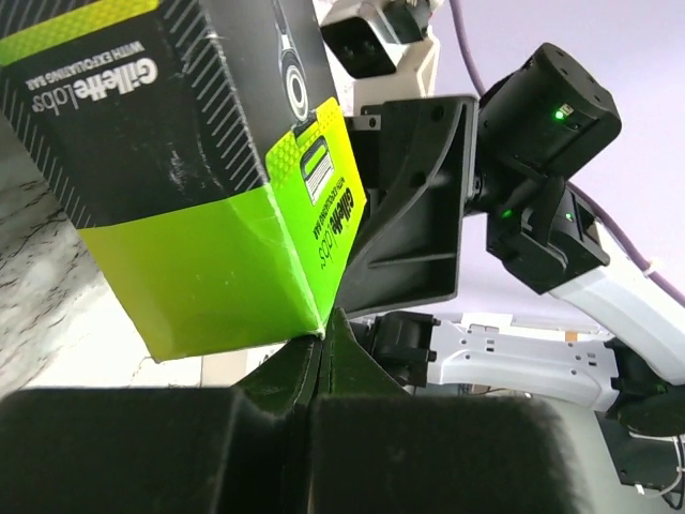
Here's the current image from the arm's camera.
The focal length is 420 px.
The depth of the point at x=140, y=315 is 11.3 centimetres.
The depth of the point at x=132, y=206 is 9.8 centimetres.
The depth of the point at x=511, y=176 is 28.6 centimetres.
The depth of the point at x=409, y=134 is 22.5 centimetres.
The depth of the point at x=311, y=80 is 13.8 centimetres.
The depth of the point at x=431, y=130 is 19.6 centimetres.
